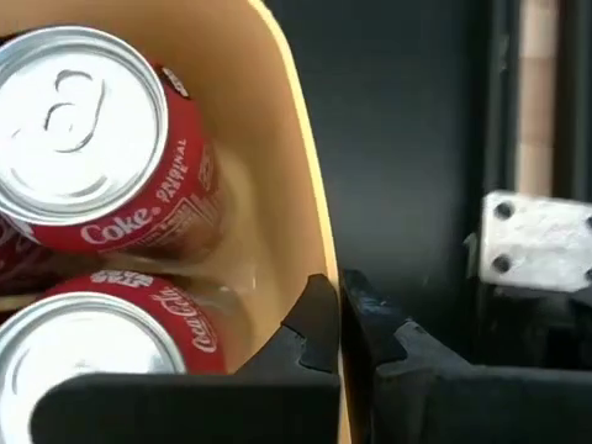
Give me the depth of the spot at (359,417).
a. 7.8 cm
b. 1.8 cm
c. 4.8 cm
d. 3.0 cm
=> a. 7.8 cm
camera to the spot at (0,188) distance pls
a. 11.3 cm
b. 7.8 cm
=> a. 11.3 cm
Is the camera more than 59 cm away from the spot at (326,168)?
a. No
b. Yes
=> a. No
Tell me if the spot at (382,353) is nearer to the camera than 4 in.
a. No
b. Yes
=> b. Yes
